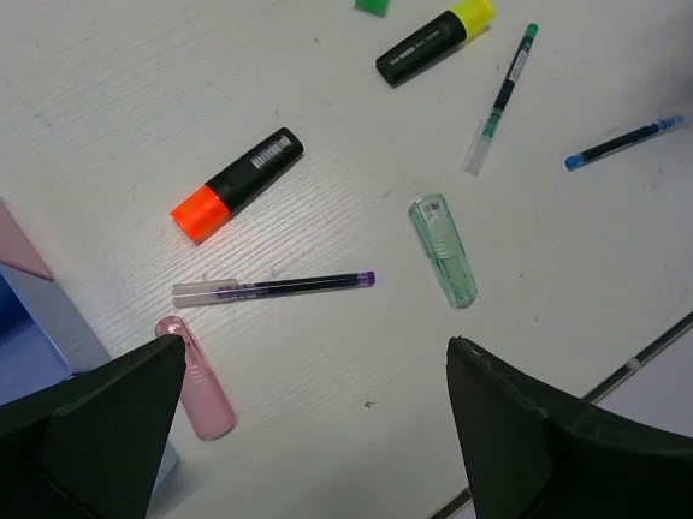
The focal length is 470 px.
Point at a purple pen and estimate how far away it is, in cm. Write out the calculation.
Location: (217, 291)
Endpoints: (174, 296), (375, 276)
Size in pixels = sqrt((375 - 174)**2 + (296 - 276)**2) = 202 px
Physical size ~ 14.2 cm
Depth = focal length * physical size / size in pixels = 470 * 14.2 / 202 = 33.0 cm
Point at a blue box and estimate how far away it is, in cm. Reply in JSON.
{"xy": [22, 336], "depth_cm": 30.7}
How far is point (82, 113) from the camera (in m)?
0.337
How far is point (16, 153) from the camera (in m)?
0.327
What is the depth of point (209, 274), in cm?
33.2
